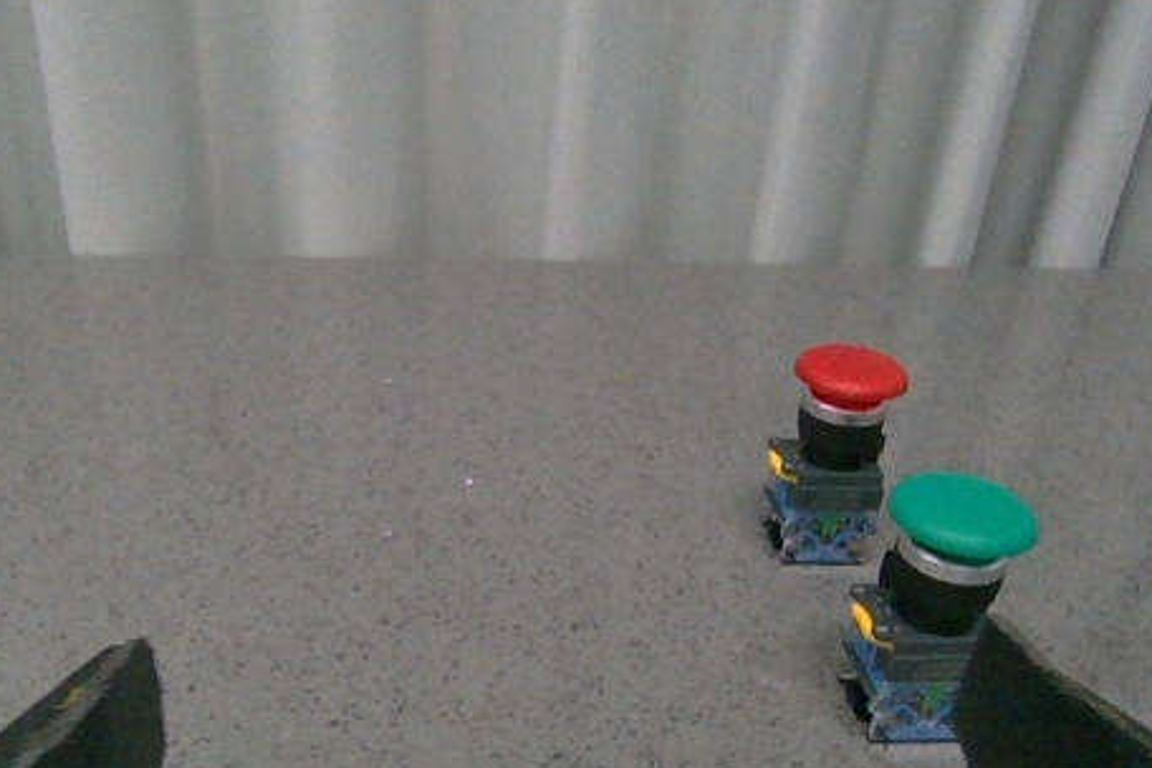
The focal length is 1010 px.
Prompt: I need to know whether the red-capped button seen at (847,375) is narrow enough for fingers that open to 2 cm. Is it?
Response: no

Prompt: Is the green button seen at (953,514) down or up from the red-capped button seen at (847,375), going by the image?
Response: down

